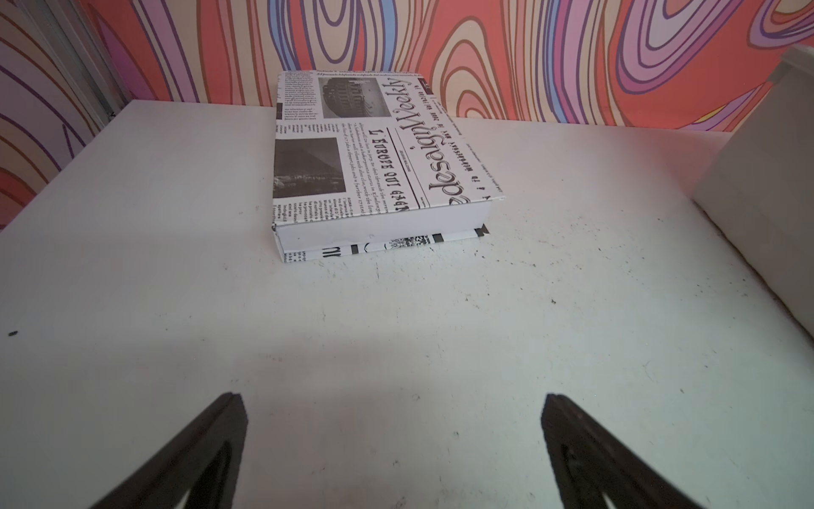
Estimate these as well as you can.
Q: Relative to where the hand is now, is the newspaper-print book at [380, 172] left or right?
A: Left
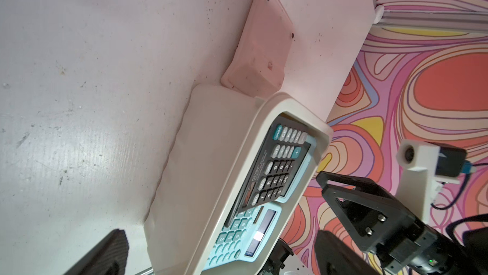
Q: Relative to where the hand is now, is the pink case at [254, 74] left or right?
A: Right
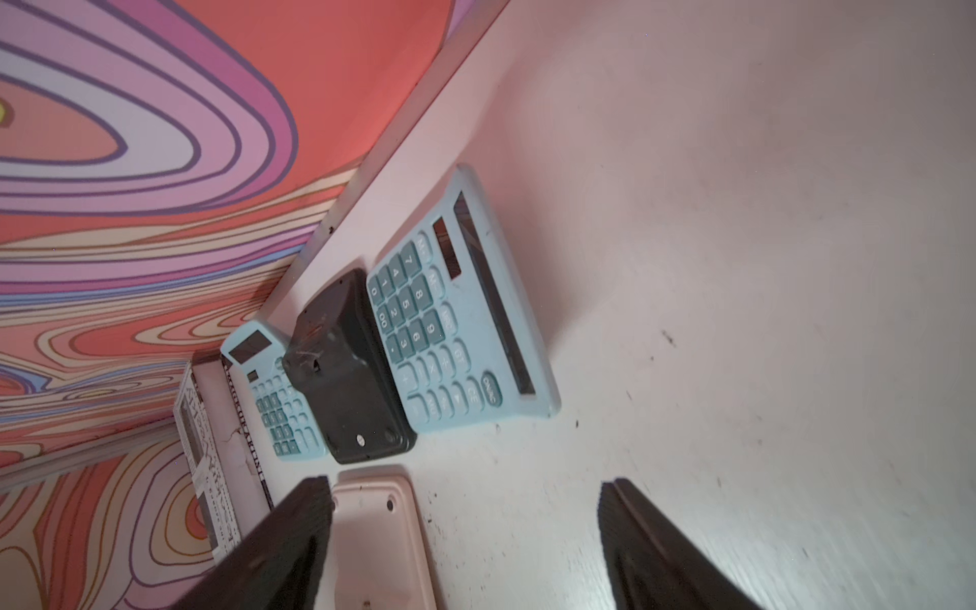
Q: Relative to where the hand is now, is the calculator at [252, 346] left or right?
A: Left
